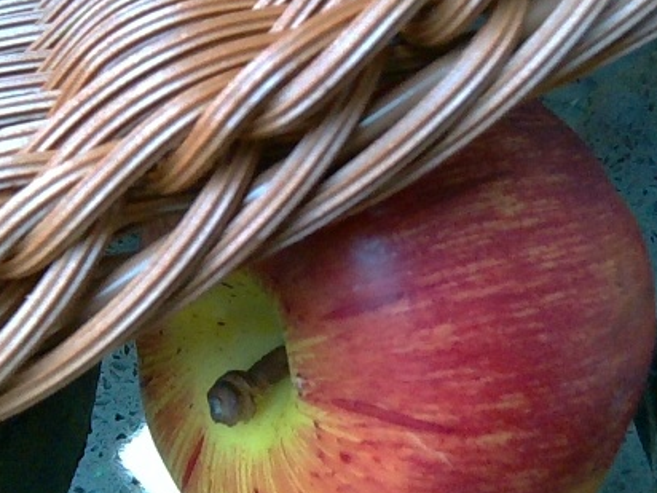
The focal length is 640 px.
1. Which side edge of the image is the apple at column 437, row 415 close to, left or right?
Right
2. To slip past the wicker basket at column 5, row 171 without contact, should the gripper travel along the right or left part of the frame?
Right
